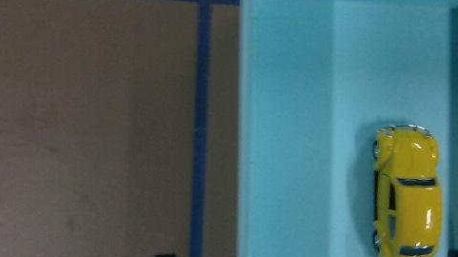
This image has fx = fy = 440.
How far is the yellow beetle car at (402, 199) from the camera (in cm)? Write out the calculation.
True size ≈ 5.0 cm
Endpoints: (374, 199), (442, 199)
Apparent size = 442 - 374 = 68 px
Depth = focal length × true size / apparent size = 440 × 5.0 / 68 = 32.4 cm
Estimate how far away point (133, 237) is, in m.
0.336
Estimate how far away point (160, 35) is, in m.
0.342
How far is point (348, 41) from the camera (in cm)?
35.1
